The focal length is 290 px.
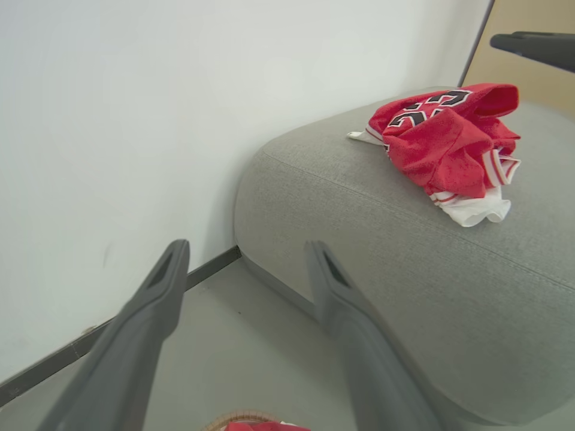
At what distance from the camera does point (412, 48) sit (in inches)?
37.79

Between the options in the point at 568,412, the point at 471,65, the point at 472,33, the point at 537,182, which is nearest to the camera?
the point at 537,182

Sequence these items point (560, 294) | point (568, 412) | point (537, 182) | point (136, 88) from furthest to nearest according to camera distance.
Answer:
point (568, 412)
point (537, 182)
point (136, 88)
point (560, 294)

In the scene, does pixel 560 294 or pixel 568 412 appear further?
pixel 568 412

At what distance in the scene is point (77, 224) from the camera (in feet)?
1.28

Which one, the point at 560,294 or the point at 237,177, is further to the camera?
the point at 237,177

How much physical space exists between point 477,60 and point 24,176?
1.89 meters

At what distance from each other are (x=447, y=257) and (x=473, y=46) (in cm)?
159.2

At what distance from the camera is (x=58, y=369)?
1.532ft

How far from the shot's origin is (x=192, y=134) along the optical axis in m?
0.47

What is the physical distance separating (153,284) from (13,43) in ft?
1.17

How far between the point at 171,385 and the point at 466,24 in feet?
5.37

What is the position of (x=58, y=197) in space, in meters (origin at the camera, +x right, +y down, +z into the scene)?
(-0.305, -0.024, 0.354)

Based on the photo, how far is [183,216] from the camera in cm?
54.4

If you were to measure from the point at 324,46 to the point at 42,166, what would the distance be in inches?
22.52

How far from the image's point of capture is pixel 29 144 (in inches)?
11.90

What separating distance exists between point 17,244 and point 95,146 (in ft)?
0.54

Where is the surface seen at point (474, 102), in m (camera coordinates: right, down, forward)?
(0.222, -0.135, 0.364)

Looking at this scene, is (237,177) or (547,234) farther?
(237,177)

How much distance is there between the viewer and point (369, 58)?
0.79 metres

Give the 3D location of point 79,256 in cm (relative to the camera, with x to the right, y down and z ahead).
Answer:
(-31.9, 6.4, 41.5)

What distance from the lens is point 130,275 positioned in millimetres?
509

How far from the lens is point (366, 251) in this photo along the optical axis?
16.51 inches
